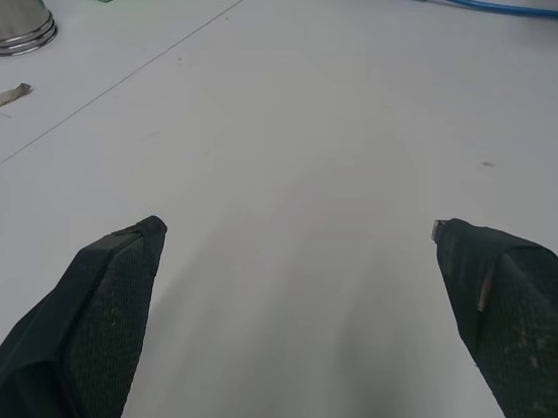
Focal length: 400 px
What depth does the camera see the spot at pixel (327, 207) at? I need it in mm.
Approx. 195 millimeters

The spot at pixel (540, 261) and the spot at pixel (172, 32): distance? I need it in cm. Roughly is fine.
Approx. 31 centimeters

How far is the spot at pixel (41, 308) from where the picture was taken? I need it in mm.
Approx. 63 millimeters

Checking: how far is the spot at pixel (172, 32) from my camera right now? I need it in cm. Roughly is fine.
Approx. 31 centimeters

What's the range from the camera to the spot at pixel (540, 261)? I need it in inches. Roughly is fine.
Approx. 3 inches

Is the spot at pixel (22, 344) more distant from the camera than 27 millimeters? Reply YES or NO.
YES

